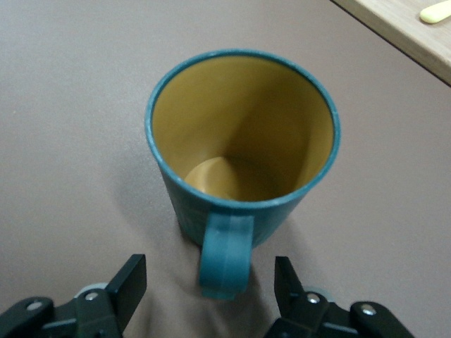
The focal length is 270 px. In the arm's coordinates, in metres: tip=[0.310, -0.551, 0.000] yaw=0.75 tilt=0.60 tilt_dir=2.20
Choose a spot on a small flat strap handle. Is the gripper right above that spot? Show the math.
Small flat strap handle: pixel (225, 254)
Spot straight below the gripper: (210, 275)
Error right in the picture ≈ 0.004 m
Error up in the picture ≈ -0.004 m
Picture right, in the arm's axes = (cos(yaw), sin(yaw)) = (cos(0.75), sin(0.75)) = (0.732, 0.682)
Picture up, in the arm's axes = (-sin(yaw), cos(yaw)) = (-0.682, 0.732)
Move = error right × picture right + error up × picture up = 0.004 × (0.732, 0.682) + (-0.004) × (-0.682, 0.732) = (0.006, 0.000) m
New position = tip + move = (0.310, -0.551) + (0.006, 0.000) = (0.316, -0.551) m
Length of the move = √(0.006² + 0.000²) = 0.006 m
Lined up (within 0.02 m)? 0.006 < 0.02, so yes
